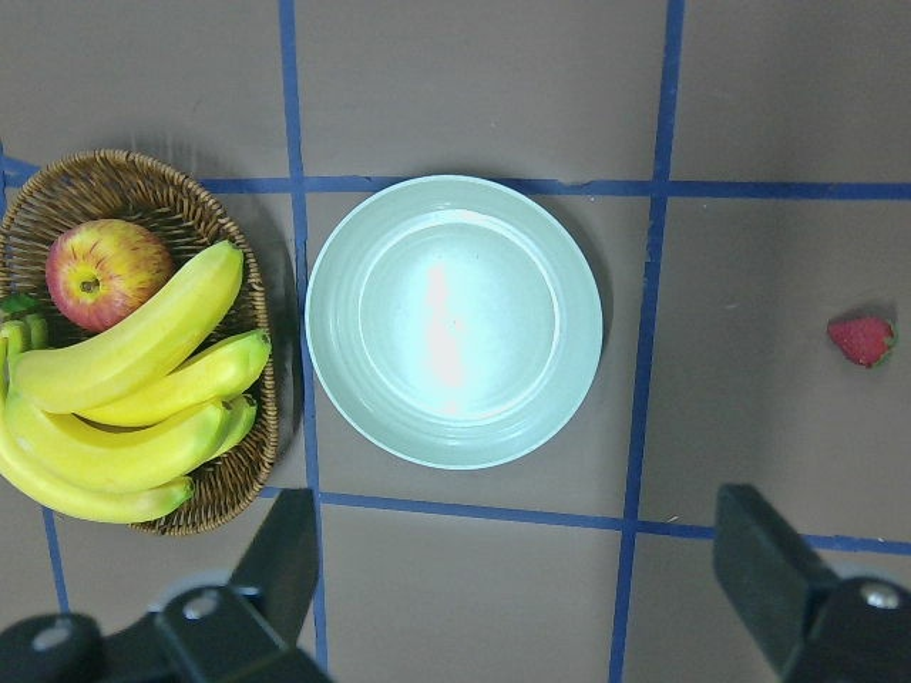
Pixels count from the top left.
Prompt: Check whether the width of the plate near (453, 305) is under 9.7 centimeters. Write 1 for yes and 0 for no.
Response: 0

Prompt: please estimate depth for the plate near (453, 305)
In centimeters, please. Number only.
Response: 45.0

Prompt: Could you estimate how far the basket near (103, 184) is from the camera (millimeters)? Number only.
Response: 450

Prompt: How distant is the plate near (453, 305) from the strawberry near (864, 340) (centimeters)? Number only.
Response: 25.3

